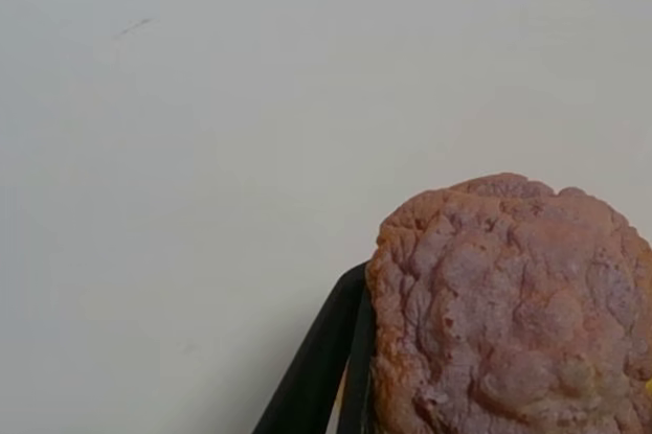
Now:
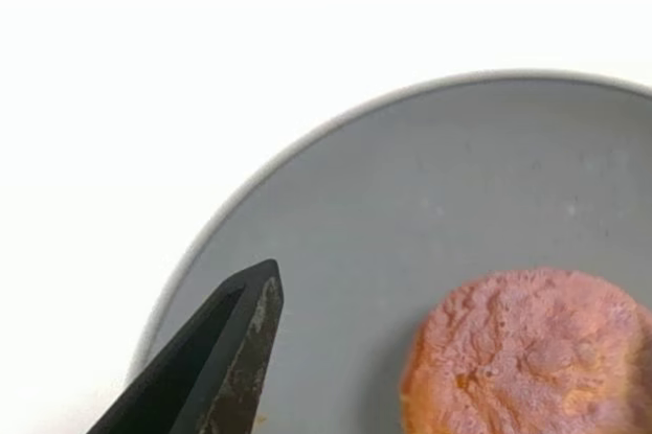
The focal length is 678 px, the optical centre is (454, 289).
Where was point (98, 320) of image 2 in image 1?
out of view
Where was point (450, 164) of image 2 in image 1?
out of view
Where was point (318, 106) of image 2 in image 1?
out of view
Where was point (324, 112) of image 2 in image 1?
out of view
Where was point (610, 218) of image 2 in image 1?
out of view
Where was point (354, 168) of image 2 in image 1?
out of view
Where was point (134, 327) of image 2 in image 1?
out of view
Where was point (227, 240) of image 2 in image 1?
out of view
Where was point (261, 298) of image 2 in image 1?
on the gripper
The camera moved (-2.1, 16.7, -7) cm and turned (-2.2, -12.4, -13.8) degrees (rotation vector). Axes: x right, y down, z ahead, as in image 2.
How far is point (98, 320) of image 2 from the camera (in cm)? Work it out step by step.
Match in image 1: out of view, so can't triangulate
Depth ≈ 25.7 cm
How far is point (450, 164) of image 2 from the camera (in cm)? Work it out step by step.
Match in image 1: out of view, so can't triangulate
Depth ≈ 23.0 cm
